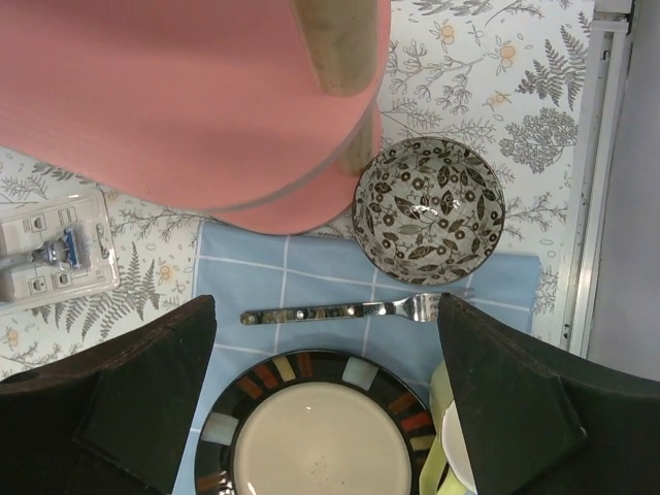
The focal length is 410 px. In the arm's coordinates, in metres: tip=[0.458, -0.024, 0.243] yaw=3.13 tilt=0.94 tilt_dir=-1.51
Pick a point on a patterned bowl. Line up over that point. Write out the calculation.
Patterned bowl: at (429, 198)
Going straight down, the gripper lands at: (354, 288)
Offset right in the picture ≈ 0.067 m
Offset up in the picture ≈ 0.080 m
Picture right, in the arm's axes = (cos(yaw), sin(yaw)) = (cos(3.13), sin(3.13)) = (-1.000, 0.012)
Picture up, in the arm's axes = (-sin(yaw), cos(yaw)) = (-0.012, -1.000)
Move = offset right * picture right + offset up * picture up = 0.067 * (-1.000, 0.012) + 0.080 * (-0.012, -1.000) = (-0.068, -0.079) m
New position = tip + move = (0.458, -0.024) + (-0.068, -0.079) = (0.390, -0.103) m
Distance to move = sqrt((-0.068)^2 + (-0.079)^2) = 0.104 m
Already lined up (within 0.02 m)? 0.104 >= 0.02, so no
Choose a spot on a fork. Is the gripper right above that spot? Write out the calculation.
Fork: at (418, 306)
Going straight down, the gripper lands at: (354, 288)
Offset right in the picture ≈ 0.056 m
Offset up in the picture ≈ -0.015 m
Picture right, in the arm's axes = (cos(yaw), sin(yaw)) = (cos(3.13), sin(3.13)) = (-1.000, 0.012)
Picture up, in the arm's axes = (-sin(yaw), cos(yaw)) = (-0.012, -1.000)
Move = offset right * picture right + offset up * picture up = 0.056 * (-1.000, 0.012) + (-0.015) * (-0.012, -1.000) = (-0.056, 0.016) m
New position = tip + move = (0.458, -0.024) + (-0.056, 0.016) = (0.402, -0.008) m
Distance to move = sqrt((-0.056)^2 + 0.016^2) = 0.058 m
Lined up (within 0.02 m)? 0.058 >= 0.02, so no
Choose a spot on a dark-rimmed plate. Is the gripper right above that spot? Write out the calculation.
Dark-rimmed plate: at (264, 396)
Going straight down, the gripper lands at: (354, 288)
Offset right in the picture ≈ -0.080 m
Offset up in the picture ≈ -0.098 m
Picture right, in the arm's axes = (cos(yaw), sin(yaw)) = (cos(3.13), sin(3.13)) = (-1.000, 0.012)
Picture up, in the arm's axes = (-sin(yaw), cos(yaw)) = (-0.012, -1.000)
Move = offset right * picture right + offset up * picture up = -0.080 * (-1.000, 0.012) + (-0.098) * (-0.012, -1.000) = (0.081, 0.097) m
New position = tip + move = (0.458, -0.024) + (0.081, 0.097) = (0.539, 0.073) m
Distance to move = sqrt(0.081^2 + 0.097^2) = 0.126 m
Lined up (within 0.02 m)? 0.126 >= 0.02, so no
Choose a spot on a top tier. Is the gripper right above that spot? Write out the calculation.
Top tier: at (182, 103)
Going straight down, the gripper lands at: (354, 288)
Offset right in the picture ≈ -0.074 m
Offset up in the picture ≈ 0.093 m
Picture right, in the arm's axes = (cos(yaw), sin(yaw)) = (cos(3.13), sin(3.13)) = (-1.000, 0.012)
Picture up, in the arm's axes = (-sin(yaw), cos(yaw)) = (-0.012, -1.000)
Move = offset right * picture right + offset up * picture up = -0.074 * (-1.000, 0.012) + 0.093 * (-0.012, -1.000) = (0.073, -0.094) m
New position = tip + move = (0.458, -0.024) + (0.073, -0.094) = (0.531, -0.118) m
Distance to move = sqrt(0.073^2 + (-0.094)^2) = 0.119 m
Lined up (within 0.02 m)? 0.119 >= 0.02, so no
